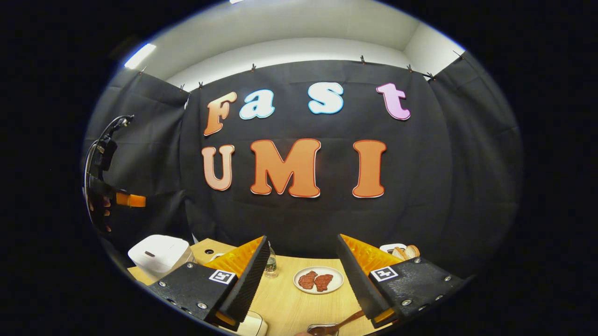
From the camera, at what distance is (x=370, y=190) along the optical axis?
0.681 metres

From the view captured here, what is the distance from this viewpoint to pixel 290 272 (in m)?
0.542

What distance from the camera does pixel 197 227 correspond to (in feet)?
3.213

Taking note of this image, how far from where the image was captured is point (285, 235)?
770mm

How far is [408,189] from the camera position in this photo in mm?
634

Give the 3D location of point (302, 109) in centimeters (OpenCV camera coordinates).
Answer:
(1.4, -38.1, 75.9)

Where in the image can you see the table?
(285, 298)

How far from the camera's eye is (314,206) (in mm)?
738

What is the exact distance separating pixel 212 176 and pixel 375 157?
98.9 centimetres

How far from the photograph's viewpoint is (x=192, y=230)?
39.20 inches

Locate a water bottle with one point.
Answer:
(271, 263)

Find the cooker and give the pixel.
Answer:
(159, 254)

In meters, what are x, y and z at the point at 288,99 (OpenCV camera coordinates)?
(-0.067, -0.475, 0.778)

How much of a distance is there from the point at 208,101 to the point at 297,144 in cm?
88.3

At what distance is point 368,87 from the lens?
2.282 ft

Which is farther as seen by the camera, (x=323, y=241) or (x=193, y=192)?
(x=193, y=192)

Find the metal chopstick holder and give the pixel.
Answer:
[333, 333]

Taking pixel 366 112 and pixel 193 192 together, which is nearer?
pixel 366 112

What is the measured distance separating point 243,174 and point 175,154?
0.789 meters

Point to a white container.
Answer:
(250, 324)

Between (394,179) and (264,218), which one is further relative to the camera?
(264,218)

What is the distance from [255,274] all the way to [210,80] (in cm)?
164.1
